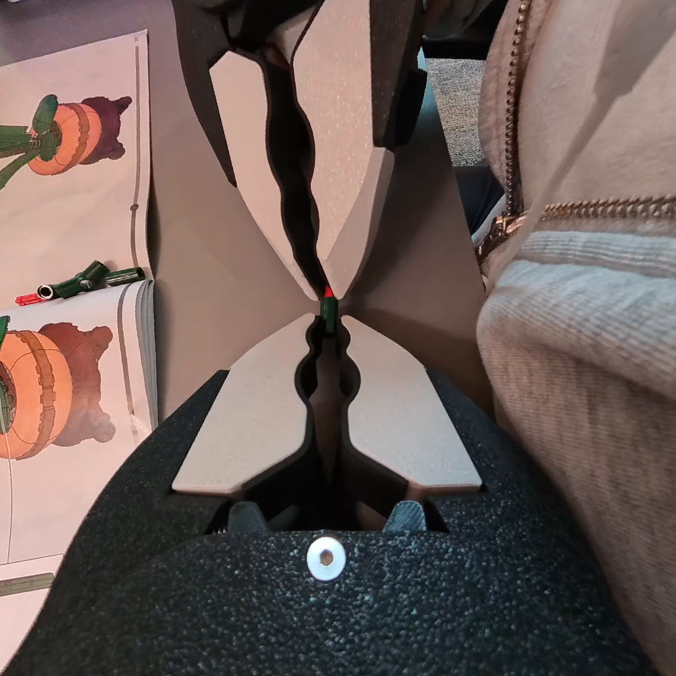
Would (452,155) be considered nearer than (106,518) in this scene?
No

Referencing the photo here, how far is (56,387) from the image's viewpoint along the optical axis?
0.450 feet

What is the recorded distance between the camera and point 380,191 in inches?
4.34

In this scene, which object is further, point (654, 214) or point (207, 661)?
point (654, 214)

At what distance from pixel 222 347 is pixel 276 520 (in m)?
0.079

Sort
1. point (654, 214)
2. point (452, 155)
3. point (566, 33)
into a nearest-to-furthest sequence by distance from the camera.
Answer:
point (654, 214)
point (566, 33)
point (452, 155)

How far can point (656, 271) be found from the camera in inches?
2.23

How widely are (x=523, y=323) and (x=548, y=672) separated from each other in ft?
0.205

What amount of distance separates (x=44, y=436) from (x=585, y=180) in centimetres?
21.6

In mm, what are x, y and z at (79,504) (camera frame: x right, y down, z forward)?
(-112, 71, 131)

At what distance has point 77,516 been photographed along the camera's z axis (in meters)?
0.130

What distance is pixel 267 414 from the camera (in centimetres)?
8.0

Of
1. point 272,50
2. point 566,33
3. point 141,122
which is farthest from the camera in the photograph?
point 141,122

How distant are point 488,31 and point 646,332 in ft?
0.884

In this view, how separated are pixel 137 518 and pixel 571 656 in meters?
0.069

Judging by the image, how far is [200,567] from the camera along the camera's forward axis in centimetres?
4.8

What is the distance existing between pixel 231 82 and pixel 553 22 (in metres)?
0.101

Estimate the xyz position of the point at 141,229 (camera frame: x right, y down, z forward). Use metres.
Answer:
(-0.105, -0.058, 0.164)

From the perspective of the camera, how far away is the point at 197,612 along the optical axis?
0.043m

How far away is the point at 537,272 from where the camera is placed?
0.082 metres

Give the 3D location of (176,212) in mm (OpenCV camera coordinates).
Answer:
(-91, -70, 173)

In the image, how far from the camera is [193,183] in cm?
17.7

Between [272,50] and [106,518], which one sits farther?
[272,50]
